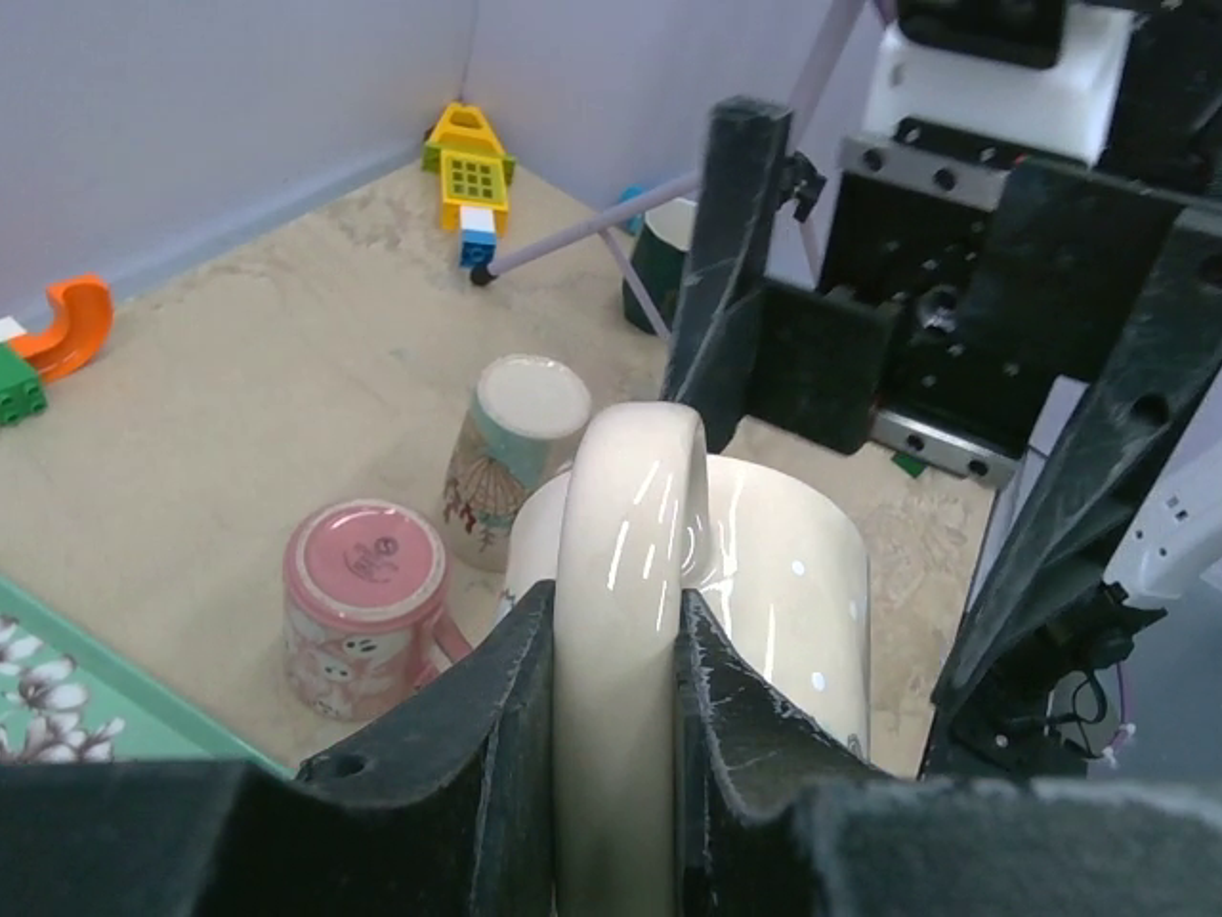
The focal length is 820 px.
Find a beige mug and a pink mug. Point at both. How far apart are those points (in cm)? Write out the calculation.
Beige mug: pixel (663, 520), depth ≈ 12.4 cm
Pink mug: pixel (371, 631), depth ≈ 41.5 cm
Offset in the image plane ≈ 16.6 cm
Depth offset = 41.5 - 12.4 = 29.1 cm
Distance = √(offset in the image plane² + depth offset²) = √(16.6² + 29.1²) = 33.5 cm
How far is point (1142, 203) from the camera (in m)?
0.186
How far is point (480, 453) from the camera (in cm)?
51.9
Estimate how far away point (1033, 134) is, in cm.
20.5
